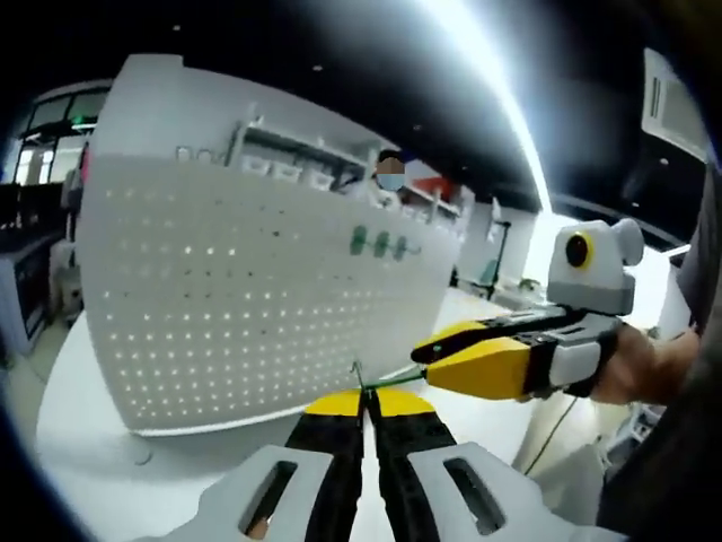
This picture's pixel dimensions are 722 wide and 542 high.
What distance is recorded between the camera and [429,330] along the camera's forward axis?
0.620 metres

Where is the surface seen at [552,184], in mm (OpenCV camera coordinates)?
(3369, -1647, 3092)

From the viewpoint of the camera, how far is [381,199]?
1.857 meters

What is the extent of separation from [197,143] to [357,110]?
2.054 metres

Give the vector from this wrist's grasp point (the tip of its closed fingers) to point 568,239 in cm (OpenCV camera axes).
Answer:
(14.9, -7.7, 0.1)

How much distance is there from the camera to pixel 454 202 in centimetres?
451.3

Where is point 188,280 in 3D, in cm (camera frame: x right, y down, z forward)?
(-19.0, 0.5, 20.9)

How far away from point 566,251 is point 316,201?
10.76 inches

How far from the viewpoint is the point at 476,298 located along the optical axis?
6.059ft

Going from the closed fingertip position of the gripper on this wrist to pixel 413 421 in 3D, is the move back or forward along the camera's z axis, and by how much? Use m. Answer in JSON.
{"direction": "back", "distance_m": 0.053}

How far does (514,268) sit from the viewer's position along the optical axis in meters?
4.351

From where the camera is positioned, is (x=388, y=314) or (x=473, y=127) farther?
(x=473, y=127)

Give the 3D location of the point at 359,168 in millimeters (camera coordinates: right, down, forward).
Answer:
(-70, -1392, 2893)

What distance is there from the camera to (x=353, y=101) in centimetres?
245.8

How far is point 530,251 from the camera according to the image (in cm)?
415.9

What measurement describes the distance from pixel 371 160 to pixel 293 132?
3.395ft

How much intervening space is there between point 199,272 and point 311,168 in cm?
290.5

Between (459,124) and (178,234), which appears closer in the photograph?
(178,234)

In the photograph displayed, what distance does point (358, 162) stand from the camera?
260.3 centimetres

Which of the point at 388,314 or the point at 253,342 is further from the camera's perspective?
the point at 388,314

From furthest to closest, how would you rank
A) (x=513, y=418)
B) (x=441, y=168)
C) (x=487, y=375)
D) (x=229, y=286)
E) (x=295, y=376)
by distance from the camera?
1. (x=441, y=168)
2. (x=513, y=418)
3. (x=295, y=376)
4. (x=229, y=286)
5. (x=487, y=375)

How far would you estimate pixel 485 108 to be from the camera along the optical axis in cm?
203.4

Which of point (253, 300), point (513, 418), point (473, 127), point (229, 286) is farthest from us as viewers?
point (473, 127)

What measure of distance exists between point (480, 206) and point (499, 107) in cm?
285.5

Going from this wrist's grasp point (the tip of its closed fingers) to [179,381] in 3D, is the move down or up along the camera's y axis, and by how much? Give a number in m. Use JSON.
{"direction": "down", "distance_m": 0.085}

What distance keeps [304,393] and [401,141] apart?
12.813 ft

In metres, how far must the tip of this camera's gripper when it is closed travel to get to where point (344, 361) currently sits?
0.318
